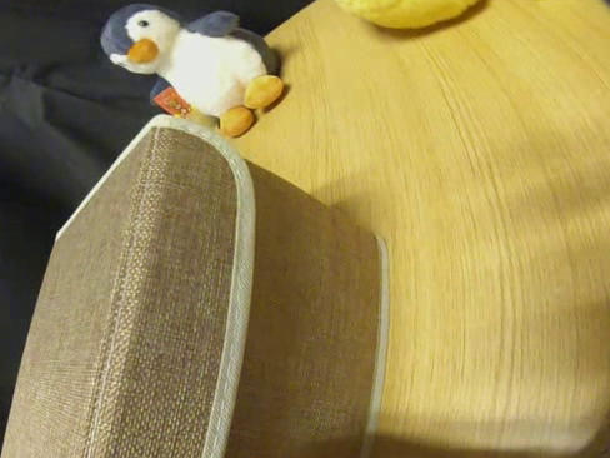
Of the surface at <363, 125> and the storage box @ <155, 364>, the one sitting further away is the surface at <363, 125>.
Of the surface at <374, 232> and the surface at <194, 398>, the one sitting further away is the surface at <374, 232>.
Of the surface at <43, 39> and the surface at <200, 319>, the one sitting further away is the surface at <43, 39>.
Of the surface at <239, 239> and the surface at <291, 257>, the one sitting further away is the surface at <291, 257>.
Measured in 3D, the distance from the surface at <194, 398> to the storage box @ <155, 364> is two centimetres.
